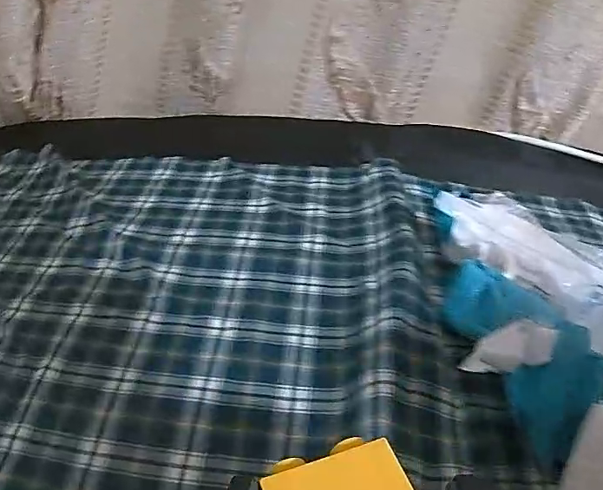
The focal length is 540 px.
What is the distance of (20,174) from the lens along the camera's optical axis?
1.231 feet

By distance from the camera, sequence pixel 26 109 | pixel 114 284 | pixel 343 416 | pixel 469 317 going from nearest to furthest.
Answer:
pixel 343 416 < pixel 469 317 < pixel 114 284 < pixel 26 109

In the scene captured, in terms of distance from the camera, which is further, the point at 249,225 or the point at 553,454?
the point at 249,225

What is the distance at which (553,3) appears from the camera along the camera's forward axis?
1.248ft

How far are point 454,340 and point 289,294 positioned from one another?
0.086 m

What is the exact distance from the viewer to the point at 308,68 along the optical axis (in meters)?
0.445

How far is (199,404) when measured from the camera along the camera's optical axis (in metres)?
0.211

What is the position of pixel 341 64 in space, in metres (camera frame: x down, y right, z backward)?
(-0.157, 0.031, -0.442)

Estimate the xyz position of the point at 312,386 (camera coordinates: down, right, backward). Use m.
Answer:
(0.060, 0.005, -0.223)

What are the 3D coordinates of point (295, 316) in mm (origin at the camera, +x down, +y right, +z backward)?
(35, -3, -260)

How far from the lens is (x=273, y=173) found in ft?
1.266

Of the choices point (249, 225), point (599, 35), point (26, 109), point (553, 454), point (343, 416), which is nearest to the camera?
point (553, 454)

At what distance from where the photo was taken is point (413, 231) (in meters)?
0.309

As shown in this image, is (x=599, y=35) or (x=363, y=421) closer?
(x=363, y=421)

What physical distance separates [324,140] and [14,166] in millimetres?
254

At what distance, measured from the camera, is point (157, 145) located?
0.422 metres

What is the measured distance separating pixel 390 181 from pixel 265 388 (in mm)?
189

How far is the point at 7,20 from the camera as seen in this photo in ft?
1.269

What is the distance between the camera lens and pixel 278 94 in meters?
0.460

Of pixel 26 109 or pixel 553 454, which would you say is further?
pixel 26 109

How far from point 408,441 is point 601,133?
412mm

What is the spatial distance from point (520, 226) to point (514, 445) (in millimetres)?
121

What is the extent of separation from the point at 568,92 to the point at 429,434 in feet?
1.227
